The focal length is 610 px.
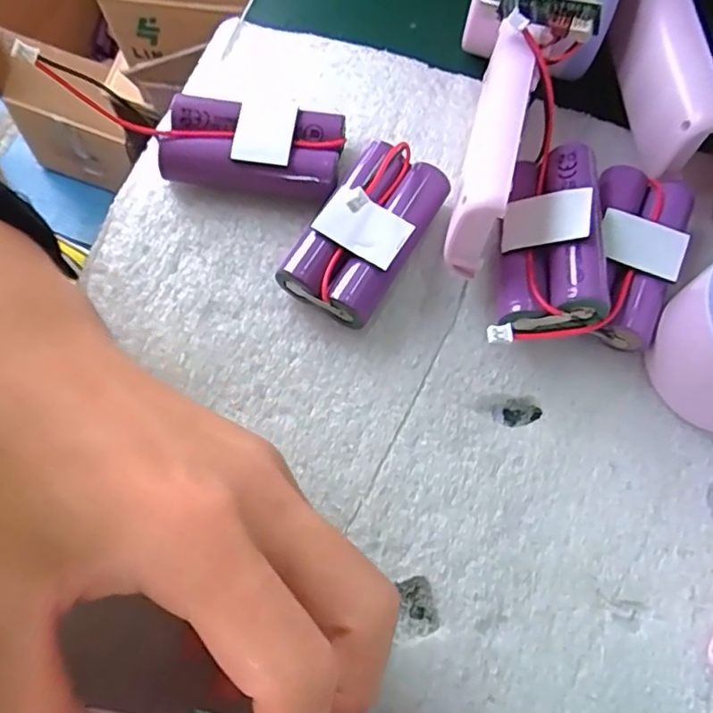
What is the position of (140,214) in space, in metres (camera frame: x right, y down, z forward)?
(-0.082, -0.054, 0.229)

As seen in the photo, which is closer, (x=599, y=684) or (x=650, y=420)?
(x=599, y=684)

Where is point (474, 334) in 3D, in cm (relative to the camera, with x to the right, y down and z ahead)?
(4.3, -0.8, 22.0)

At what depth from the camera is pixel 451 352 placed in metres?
0.218

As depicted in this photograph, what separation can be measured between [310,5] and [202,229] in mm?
136

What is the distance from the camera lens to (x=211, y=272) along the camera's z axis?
0.729 feet

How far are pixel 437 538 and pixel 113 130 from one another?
916 millimetres

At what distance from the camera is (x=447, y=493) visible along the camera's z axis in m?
0.201

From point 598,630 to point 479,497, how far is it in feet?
0.174

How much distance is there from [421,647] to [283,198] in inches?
6.43

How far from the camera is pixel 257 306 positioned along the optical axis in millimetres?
219

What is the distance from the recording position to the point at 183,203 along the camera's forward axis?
233 mm

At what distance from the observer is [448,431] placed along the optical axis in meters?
0.209

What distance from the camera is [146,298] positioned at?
21.5cm

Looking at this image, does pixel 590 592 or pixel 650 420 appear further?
pixel 650 420

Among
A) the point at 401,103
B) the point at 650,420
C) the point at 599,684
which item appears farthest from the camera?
the point at 401,103

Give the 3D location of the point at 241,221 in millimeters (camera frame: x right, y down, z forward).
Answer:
(-44, -52, 232)

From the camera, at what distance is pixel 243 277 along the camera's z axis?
0.223 m

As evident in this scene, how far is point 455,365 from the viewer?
0.216 m

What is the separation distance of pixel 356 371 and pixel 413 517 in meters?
0.053

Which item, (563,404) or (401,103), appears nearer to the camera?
(563,404)

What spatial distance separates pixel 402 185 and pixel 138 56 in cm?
64.1

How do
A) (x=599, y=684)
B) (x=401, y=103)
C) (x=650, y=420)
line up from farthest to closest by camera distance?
(x=401, y=103), (x=650, y=420), (x=599, y=684)
